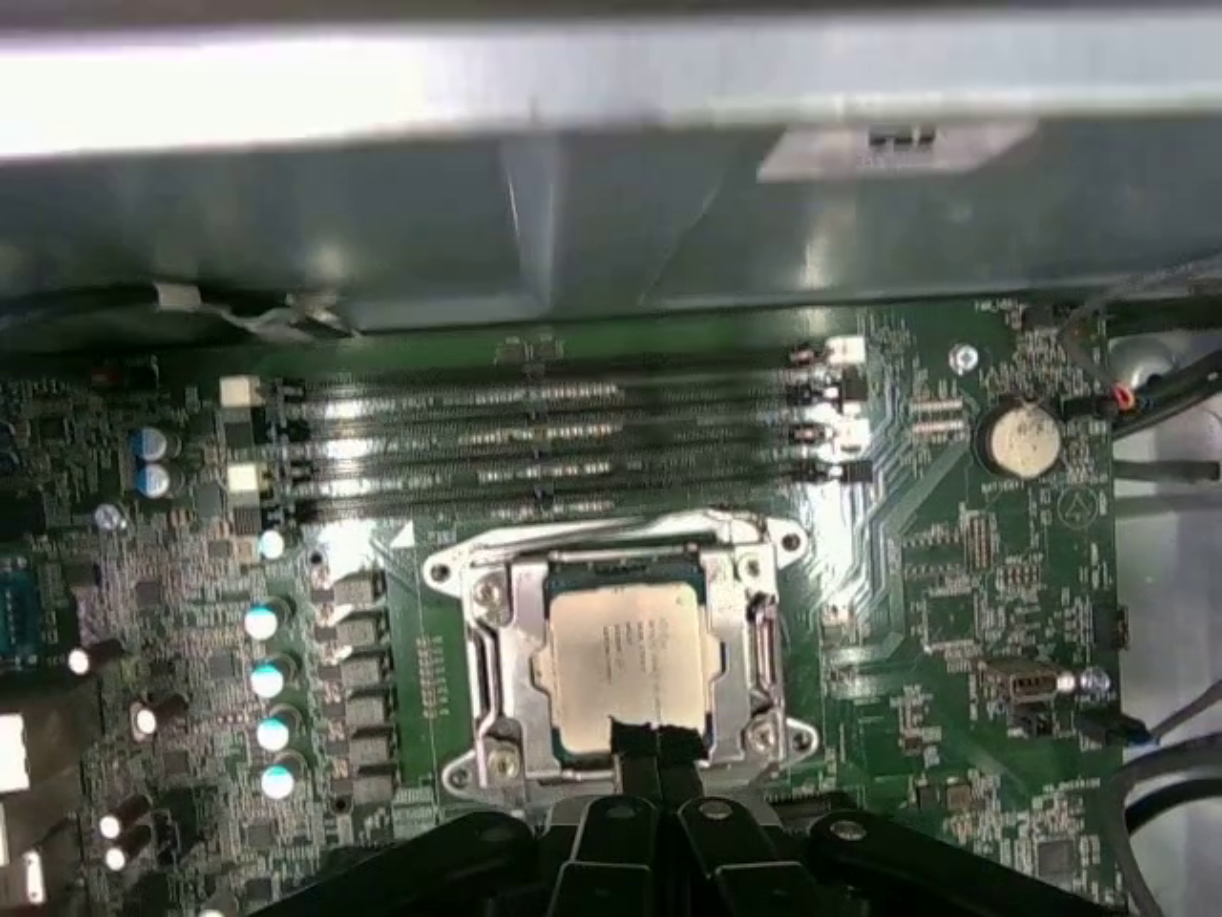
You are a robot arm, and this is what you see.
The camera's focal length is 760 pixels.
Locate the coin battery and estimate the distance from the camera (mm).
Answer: (x=1018, y=440), 208 millimetres
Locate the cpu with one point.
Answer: (x=629, y=648)
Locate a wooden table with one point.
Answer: not in view
